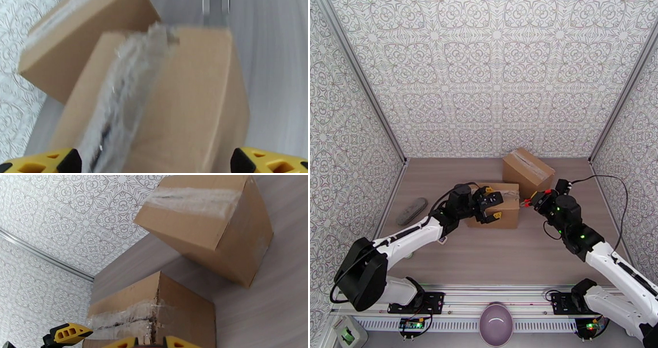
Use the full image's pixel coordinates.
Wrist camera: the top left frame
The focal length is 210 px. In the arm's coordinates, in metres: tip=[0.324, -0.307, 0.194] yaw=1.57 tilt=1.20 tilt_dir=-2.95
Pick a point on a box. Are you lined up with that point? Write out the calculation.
Box: at (180, 107)
Spot straight below the gripper: (171, 167)
Offset right in the picture ≈ 0.009 m
Offset up in the picture ≈ 0.036 m
Picture right, in the arm's axes = (cos(yaw), sin(yaw)) = (cos(1.57), sin(1.57)) = (0.001, 1.000)
Picture up, in the arm's axes = (-sin(yaw), cos(yaw)) = (-1.000, 0.001)
Move = offset right × picture right + offset up × picture up = 0.009 × (0.001, 1.000) + 0.036 × (-1.000, 0.001) = (-0.036, 0.009) m
New position = tip + move = (0.324, -0.307) + (-0.036, 0.009) = (0.288, -0.298) m
Length of the move = √((-0.036)² + 0.009²) = 0.037 m
Lined up (within 0.02 m)? 0.037 ≥ 0.02, so no
